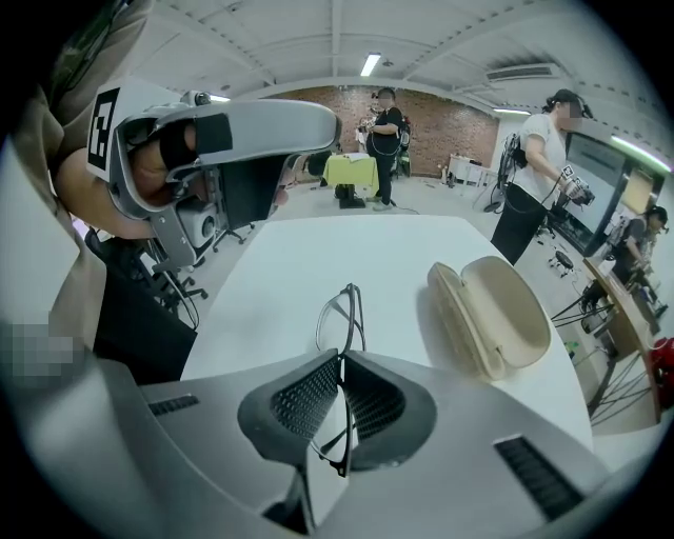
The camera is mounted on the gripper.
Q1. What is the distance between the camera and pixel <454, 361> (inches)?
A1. Around 6.2 in.

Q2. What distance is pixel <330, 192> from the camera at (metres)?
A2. Around 3.146 m.

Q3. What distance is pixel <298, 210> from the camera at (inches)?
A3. Around 101.7 in.

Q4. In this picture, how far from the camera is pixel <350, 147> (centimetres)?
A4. Around 365.0 cm.

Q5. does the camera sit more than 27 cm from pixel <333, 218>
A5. Yes.

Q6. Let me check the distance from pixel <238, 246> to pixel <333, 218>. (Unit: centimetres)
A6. Around 197.1 cm.

